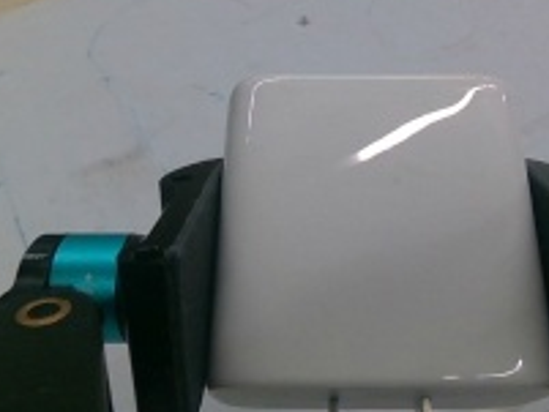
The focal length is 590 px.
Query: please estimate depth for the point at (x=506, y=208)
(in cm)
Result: Close to 8 centimeters.
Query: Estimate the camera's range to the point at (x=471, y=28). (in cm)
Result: Looks like 26 centimeters.
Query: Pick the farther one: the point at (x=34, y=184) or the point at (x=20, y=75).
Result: The point at (x=20, y=75) sits farther back.
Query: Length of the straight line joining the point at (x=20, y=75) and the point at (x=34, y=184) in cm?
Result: I'd say 7 centimeters.
